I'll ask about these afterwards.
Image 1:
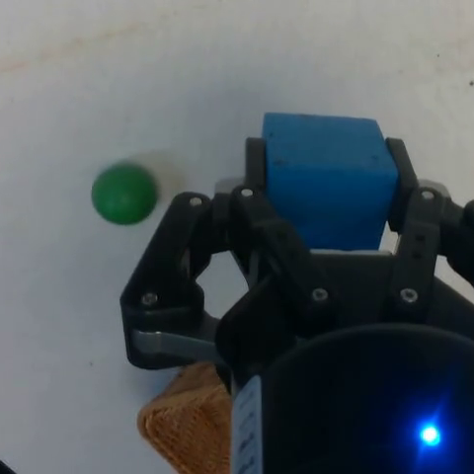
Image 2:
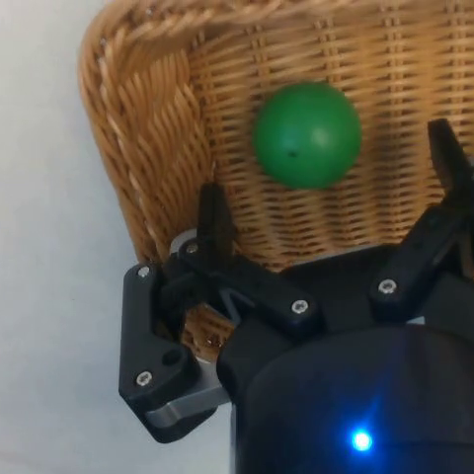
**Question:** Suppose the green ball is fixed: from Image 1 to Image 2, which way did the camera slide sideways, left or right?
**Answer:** left

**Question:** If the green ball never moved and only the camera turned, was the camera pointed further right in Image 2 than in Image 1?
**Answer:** no

